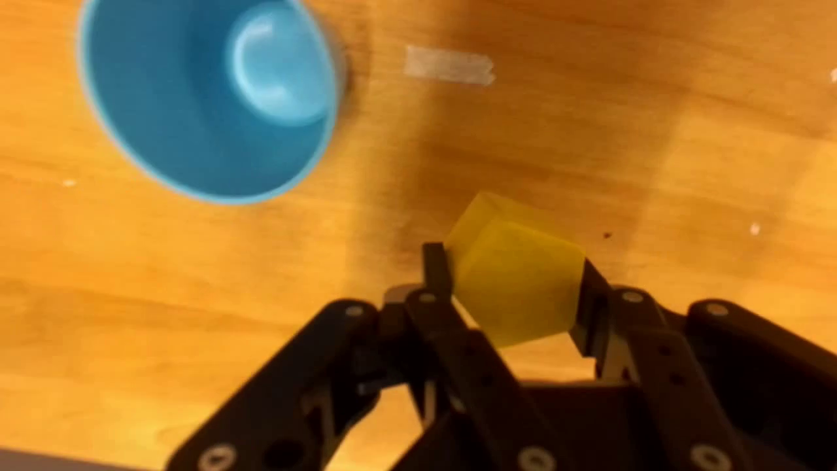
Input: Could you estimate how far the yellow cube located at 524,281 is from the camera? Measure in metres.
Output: The camera is 0.142 m from the yellow cube located at 524,281.
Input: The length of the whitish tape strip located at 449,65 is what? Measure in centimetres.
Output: 4.1 cm, roughly.
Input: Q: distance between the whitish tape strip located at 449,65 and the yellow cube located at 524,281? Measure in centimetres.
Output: Straight line: 12.8 cm.
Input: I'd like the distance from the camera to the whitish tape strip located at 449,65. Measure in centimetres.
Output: The depth is 22.7 cm.
